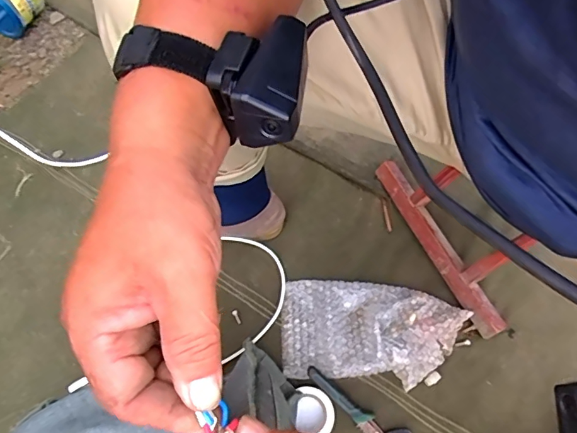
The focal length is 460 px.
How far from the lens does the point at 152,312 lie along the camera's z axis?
0.202m

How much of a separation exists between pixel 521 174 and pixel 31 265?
75.4 cm

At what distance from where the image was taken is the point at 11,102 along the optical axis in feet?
3.089

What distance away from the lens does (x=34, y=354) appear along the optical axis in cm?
69.6

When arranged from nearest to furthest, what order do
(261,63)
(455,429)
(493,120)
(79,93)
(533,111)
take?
(261,63) → (533,111) → (493,120) → (455,429) → (79,93)

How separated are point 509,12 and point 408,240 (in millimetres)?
522

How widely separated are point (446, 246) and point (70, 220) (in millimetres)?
631

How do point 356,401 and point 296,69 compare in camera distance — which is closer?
point 296,69

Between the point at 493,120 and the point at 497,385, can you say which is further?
the point at 497,385

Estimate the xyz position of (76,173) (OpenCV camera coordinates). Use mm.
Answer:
(-383, -78, 824)

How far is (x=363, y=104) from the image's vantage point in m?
0.379

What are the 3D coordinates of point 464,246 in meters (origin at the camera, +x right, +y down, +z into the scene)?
(0.280, 0.048, 0.739)

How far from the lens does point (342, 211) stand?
0.750 metres

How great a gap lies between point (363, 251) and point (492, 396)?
26.9cm

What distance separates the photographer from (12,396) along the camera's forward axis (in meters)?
0.669

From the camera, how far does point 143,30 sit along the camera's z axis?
9.11 inches

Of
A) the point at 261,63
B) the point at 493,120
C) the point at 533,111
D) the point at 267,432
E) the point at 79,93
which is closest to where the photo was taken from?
the point at 267,432

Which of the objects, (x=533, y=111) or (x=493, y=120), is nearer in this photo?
(x=533, y=111)

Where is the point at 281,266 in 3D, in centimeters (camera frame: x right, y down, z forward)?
(-1.1, 7.9, 73.2)

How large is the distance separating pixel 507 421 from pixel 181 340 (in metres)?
0.598

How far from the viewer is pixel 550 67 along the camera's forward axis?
226mm

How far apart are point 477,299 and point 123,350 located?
1.962ft

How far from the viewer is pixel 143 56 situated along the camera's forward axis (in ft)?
0.741
